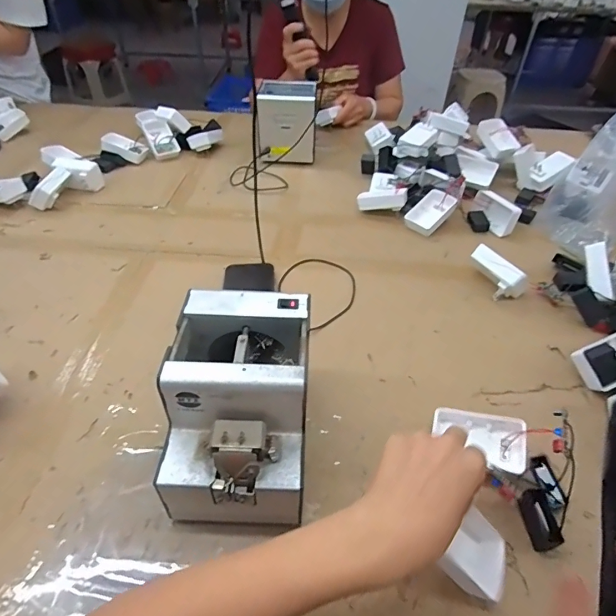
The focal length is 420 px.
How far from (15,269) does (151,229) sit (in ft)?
0.716

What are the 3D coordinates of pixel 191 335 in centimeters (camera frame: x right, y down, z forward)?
(-11.8, 2.8, 42.8)

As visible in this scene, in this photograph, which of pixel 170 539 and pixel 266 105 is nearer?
pixel 170 539

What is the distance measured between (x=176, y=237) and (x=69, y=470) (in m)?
0.424

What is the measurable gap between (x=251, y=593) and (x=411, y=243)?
615 millimetres

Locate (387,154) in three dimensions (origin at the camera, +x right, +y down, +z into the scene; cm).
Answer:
(16.9, -32.8, 90.3)

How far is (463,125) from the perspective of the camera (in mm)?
927

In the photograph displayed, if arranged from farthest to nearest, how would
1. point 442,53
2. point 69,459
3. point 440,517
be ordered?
1. point 442,53
2. point 69,459
3. point 440,517

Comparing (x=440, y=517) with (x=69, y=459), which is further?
(x=69, y=459)

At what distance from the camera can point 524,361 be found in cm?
56.3

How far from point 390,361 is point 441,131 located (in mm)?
607

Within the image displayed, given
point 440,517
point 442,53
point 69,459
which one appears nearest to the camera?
point 440,517

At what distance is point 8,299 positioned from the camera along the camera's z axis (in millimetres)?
623

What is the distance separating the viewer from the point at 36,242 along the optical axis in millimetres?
728

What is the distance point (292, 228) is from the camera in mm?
780

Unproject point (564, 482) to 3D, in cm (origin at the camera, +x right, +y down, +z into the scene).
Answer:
(23.6, 16.0, 38.8)

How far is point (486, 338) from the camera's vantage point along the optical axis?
593 mm

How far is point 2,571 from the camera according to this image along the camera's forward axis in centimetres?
37.6

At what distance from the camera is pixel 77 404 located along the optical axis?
49.7 cm

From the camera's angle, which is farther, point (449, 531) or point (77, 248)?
point (77, 248)

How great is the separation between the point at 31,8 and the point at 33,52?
0.133 m

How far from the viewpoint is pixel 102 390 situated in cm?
51.2

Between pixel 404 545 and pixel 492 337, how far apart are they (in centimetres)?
39.2
